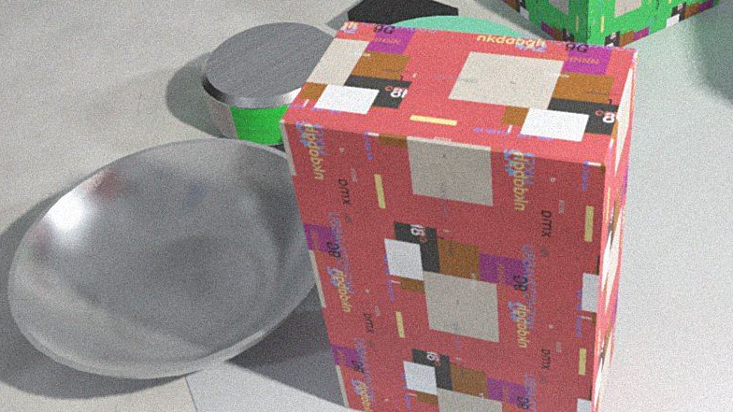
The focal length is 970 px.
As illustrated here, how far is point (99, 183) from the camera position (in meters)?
0.505

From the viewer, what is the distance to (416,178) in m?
0.309

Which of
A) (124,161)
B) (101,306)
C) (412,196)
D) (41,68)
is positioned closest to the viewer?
(412,196)

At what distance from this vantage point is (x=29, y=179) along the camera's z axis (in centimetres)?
56.7

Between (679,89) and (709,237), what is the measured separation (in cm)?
12.0

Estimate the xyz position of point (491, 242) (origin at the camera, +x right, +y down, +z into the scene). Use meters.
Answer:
(0.041, 0.012, 0.317)

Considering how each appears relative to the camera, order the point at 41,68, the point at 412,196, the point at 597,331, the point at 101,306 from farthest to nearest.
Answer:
the point at 41,68 → the point at 101,306 → the point at 597,331 → the point at 412,196

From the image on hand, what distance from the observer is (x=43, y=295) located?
18.17 inches

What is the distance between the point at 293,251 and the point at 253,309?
36 mm

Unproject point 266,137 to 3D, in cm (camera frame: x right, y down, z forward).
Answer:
(-5.7, -3.9, 55.1)

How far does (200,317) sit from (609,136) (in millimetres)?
245

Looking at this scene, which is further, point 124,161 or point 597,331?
point 124,161

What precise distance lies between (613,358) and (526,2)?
0.276 metres

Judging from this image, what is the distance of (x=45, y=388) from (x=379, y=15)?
12.09 inches

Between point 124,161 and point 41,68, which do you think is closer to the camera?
point 124,161

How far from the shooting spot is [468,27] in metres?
0.540

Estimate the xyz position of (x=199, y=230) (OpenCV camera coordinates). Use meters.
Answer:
(-0.088, 0.013, 0.509)

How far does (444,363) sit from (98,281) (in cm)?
20.2

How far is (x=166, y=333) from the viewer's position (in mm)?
459

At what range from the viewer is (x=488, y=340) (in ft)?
1.159

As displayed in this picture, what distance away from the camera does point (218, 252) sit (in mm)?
495

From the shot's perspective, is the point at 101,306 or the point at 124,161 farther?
the point at 124,161

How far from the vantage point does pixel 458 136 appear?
0.296m
